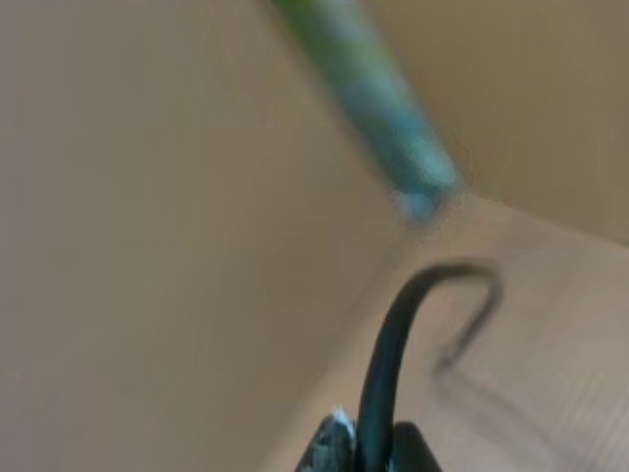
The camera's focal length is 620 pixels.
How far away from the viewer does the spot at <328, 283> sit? About 64.4 centimeters
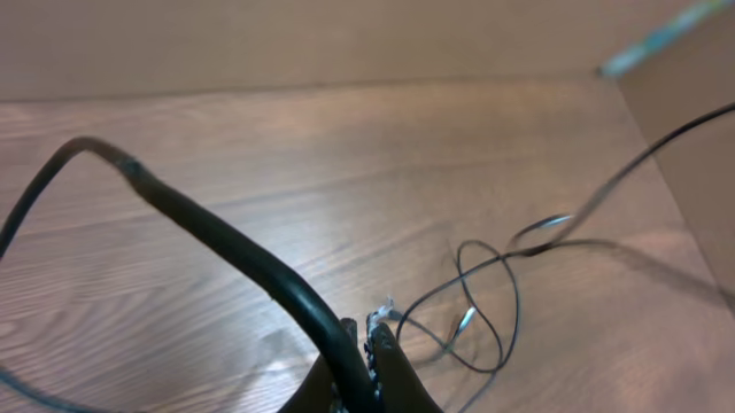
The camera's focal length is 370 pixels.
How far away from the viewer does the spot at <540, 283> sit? About 62.6 centimeters
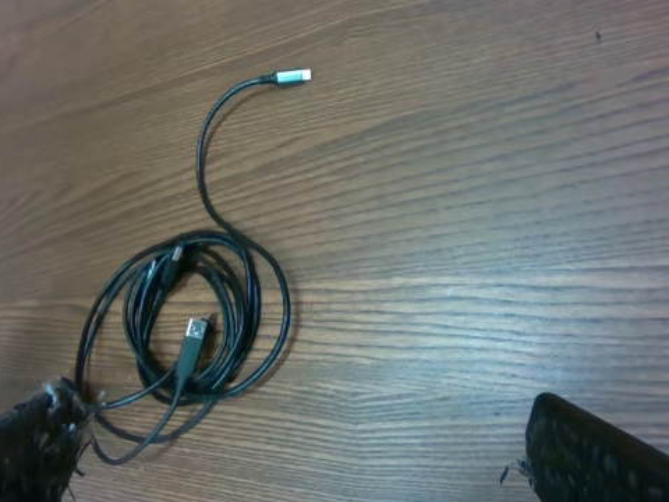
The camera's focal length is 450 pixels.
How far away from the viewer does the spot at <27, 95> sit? About 52.4 centimeters
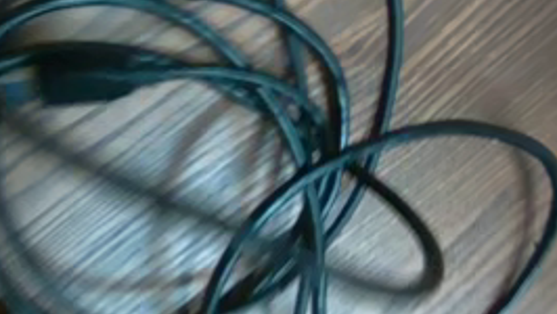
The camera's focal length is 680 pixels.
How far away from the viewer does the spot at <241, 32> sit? About 21.9 centimeters
